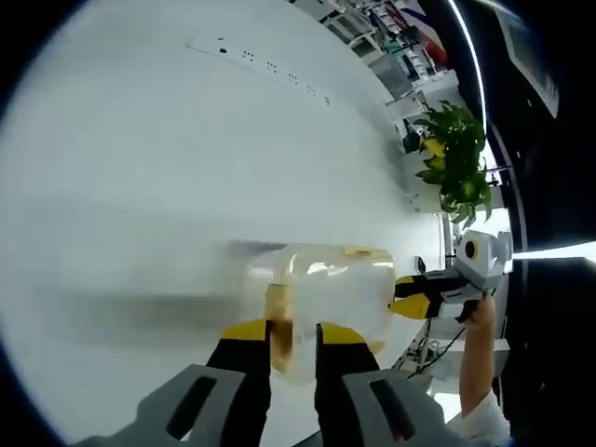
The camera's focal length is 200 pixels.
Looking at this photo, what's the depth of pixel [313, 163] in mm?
238 millimeters

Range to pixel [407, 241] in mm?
471 millimeters

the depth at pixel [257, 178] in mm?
181 millimeters

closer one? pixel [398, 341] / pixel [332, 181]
pixel [332, 181]

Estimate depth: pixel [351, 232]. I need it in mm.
279 millimeters

